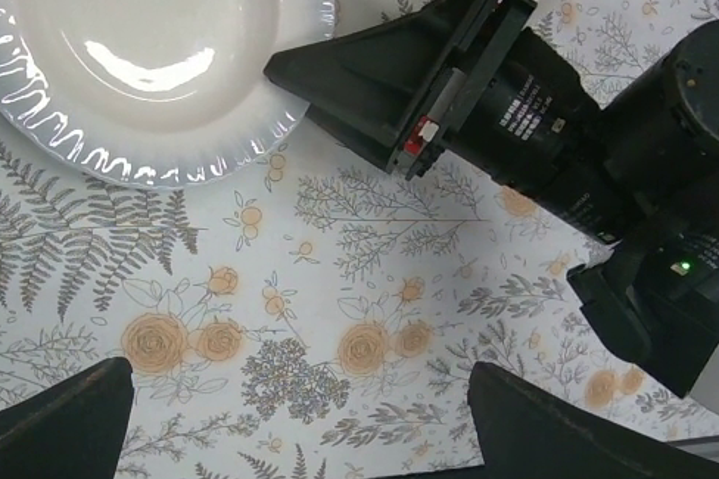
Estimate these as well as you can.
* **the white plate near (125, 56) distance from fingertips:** 8.9 inches
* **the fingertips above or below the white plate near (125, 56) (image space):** below
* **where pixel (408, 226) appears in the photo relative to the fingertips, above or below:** above
